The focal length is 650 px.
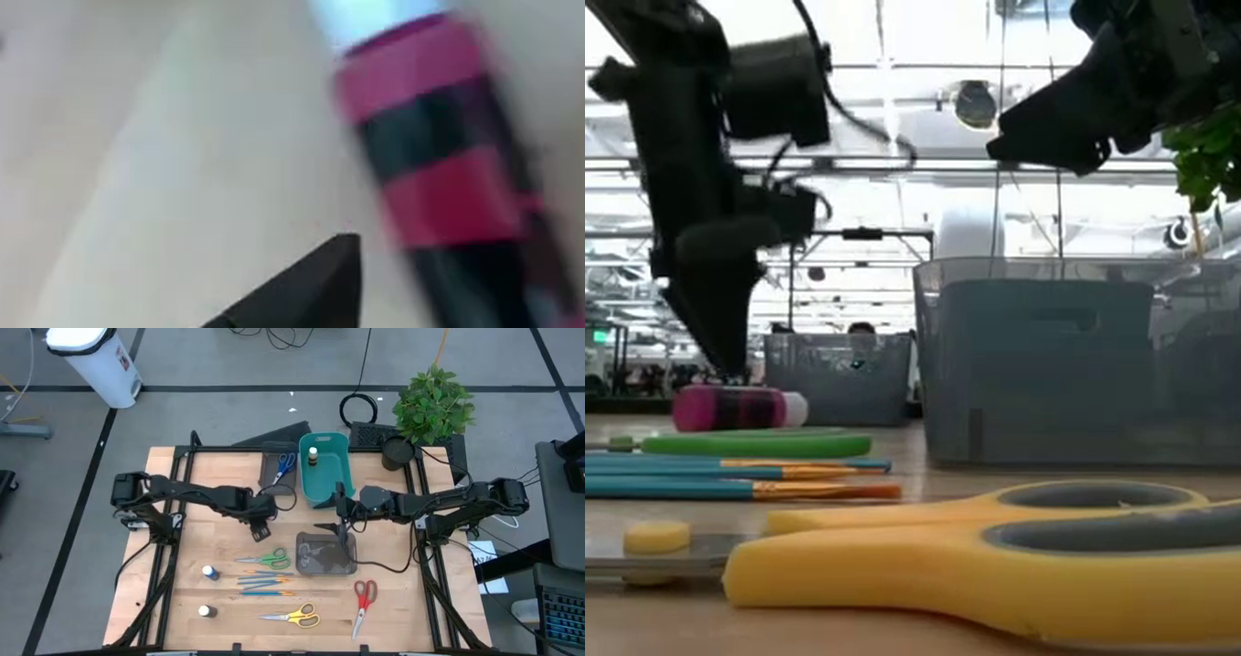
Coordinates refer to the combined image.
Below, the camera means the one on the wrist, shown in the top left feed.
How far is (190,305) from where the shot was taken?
0.178m

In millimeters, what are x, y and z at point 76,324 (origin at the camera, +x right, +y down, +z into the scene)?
(-56, 43, 189)

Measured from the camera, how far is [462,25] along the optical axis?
13.3cm

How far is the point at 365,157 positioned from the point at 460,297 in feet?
0.119

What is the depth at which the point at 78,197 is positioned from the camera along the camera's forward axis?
0.184m

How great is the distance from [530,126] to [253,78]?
0.069 meters

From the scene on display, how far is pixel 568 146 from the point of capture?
0.142 metres

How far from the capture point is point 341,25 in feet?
0.451

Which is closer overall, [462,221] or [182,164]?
[462,221]

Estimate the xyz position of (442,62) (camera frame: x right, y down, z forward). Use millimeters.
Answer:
(31, -21, 129)

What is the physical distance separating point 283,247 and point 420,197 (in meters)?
0.048

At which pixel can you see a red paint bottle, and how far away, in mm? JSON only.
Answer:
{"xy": [446, 205], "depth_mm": 130}

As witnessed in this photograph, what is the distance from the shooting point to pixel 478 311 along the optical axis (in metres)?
0.129

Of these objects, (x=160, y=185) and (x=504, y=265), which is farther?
(x=160, y=185)

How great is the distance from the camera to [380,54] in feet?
0.435

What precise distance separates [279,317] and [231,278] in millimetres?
98

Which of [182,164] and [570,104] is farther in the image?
[182,164]

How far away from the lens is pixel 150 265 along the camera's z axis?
180 millimetres
